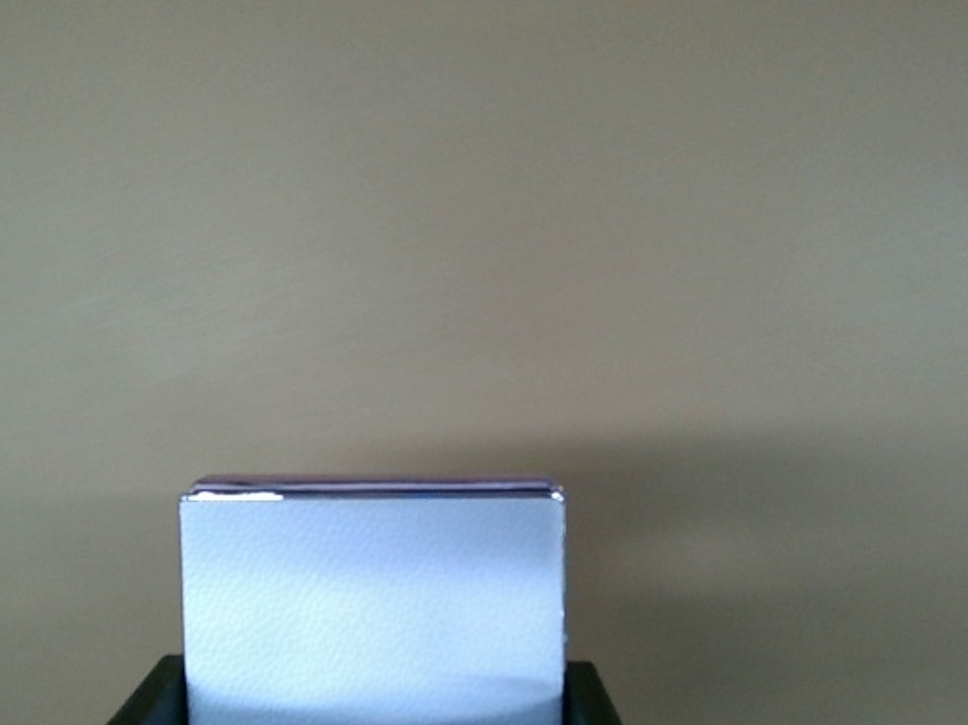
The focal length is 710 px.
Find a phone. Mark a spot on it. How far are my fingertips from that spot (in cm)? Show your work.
Where the fingertips would meet: at (385, 685), depth ≈ 16.4 cm
Phone: at (377, 621), depth ≈ 13.8 cm
Forward = object depth - fingertip depth = 13.8 - 16.4 = -2.6 cm
Right of the fingertips ≈ 0.0 cm
Down from the fingertips ≈ -2.2 cm
Distance = √(forward² + right² + down²) = √((-2.6)² + 0.0² + (-2.2)²) = 3.4 cm
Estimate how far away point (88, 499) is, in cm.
23.3
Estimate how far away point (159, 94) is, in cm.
22.4
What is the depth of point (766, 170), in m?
0.226
